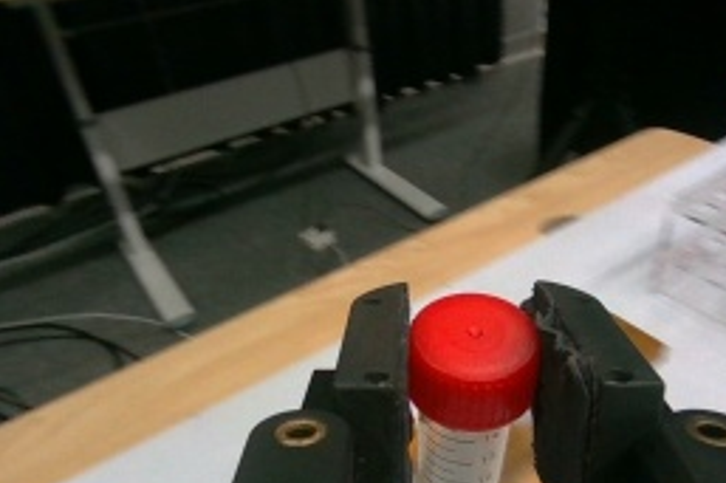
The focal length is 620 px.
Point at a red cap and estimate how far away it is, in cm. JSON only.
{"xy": [473, 337], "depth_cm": 8.4}
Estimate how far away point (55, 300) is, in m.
1.560
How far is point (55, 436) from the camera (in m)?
0.398
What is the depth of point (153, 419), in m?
0.403
